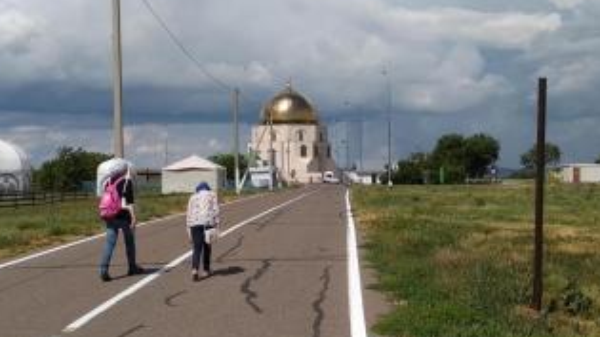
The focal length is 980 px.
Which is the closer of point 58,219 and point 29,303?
point 29,303

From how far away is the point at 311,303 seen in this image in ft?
41.2

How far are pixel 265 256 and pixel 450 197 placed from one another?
46.8 meters

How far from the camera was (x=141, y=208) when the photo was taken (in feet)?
147

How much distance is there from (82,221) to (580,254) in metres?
16.8

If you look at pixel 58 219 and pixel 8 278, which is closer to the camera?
pixel 8 278

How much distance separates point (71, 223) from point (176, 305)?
61.5 feet

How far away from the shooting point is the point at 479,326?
9.91 meters

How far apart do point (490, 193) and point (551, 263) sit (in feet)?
186

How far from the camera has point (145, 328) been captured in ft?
34.6

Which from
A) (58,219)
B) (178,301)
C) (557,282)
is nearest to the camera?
(178,301)

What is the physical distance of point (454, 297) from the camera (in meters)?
12.1

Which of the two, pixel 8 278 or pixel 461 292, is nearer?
pixel 461 292

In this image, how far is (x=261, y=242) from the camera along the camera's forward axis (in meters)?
23.2

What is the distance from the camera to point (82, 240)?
80.8ft

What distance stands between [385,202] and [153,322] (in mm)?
40791

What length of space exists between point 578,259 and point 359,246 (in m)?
4.75

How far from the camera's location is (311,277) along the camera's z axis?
1571 centimetres

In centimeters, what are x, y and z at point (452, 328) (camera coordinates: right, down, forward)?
(152, 160, 979)

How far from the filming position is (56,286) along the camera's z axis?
47.8 feet

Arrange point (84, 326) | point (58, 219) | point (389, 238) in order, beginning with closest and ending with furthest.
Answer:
point (84, 326) → point (389, 238) → point (58, 219)

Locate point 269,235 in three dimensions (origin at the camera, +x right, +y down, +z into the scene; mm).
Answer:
(-806, 1764, 25919)

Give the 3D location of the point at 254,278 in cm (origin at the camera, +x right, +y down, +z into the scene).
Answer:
(-72, 174, 1540)
